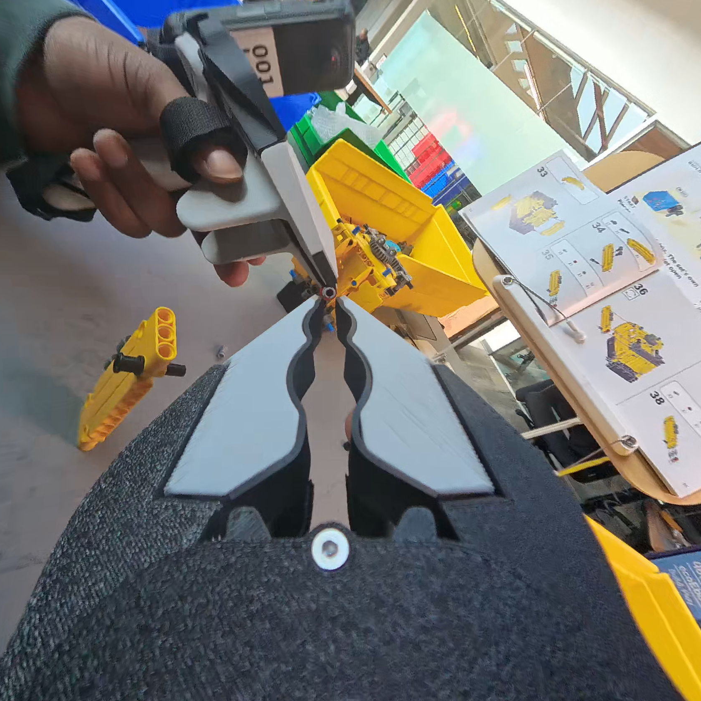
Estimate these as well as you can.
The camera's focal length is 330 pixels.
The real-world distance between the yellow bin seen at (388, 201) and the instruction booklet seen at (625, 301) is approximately 372 mm.
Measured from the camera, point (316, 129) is 594 mm away.
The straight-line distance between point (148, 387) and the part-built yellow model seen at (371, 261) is 221 mm.
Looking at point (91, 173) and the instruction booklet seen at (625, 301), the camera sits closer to point (91, 173).
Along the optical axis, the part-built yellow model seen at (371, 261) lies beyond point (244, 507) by 239 mm.
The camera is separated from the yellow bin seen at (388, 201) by 574 mm.
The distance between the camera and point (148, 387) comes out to 127 mm.
